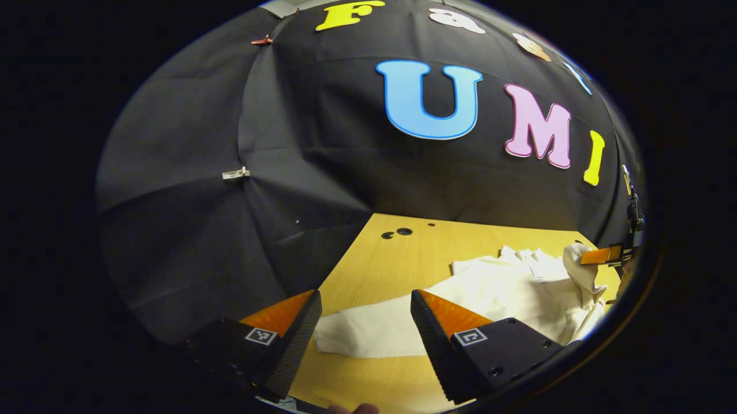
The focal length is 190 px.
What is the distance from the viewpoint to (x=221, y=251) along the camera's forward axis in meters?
0.409

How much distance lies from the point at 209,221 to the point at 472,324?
596 mm

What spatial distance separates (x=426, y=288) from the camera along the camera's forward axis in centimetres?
34.2

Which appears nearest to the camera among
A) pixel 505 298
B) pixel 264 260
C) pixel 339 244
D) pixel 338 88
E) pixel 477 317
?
pixel 477 317

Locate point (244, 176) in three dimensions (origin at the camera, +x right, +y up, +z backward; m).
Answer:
(-0.409, 0.131, -0.507)

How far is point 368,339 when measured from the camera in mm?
223

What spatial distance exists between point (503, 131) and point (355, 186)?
56.9 cm

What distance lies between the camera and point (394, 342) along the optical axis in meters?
0.217

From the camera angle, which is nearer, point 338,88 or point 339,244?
point 338,88

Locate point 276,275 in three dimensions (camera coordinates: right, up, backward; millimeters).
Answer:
(-354, -280, -611)

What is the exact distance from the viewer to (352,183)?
26.18 inches

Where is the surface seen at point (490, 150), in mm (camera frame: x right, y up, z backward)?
(393, 219, -462)

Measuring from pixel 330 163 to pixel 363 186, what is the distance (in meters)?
0.153

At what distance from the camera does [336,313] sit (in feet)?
0.906

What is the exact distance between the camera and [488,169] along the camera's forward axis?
0.500 m

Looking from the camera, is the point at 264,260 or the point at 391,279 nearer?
the point at 391,279

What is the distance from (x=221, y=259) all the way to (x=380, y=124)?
26.68 inches

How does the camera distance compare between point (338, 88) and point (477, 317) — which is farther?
point (338, 88)

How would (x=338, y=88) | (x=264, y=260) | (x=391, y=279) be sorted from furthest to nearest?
(x=264, y=260) → (x=338, y=88) → (x=391, y=279)

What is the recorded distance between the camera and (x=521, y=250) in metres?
0.416

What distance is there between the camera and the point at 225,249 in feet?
1.394

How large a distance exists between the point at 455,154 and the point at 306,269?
2.396 feet

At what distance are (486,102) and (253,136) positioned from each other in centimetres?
77.1
